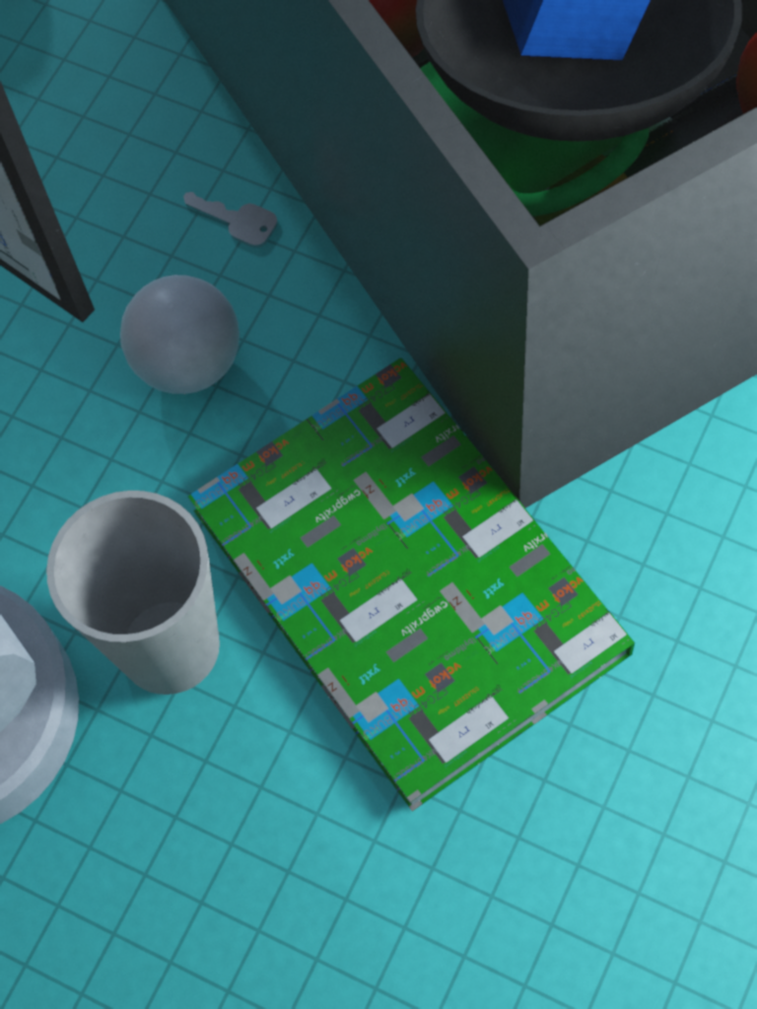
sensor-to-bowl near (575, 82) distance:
74.9cm
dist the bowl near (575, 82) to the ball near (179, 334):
21.3cm
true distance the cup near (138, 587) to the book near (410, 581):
12.3cm
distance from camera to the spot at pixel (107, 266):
89.3cm
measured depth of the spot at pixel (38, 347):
87.7cm
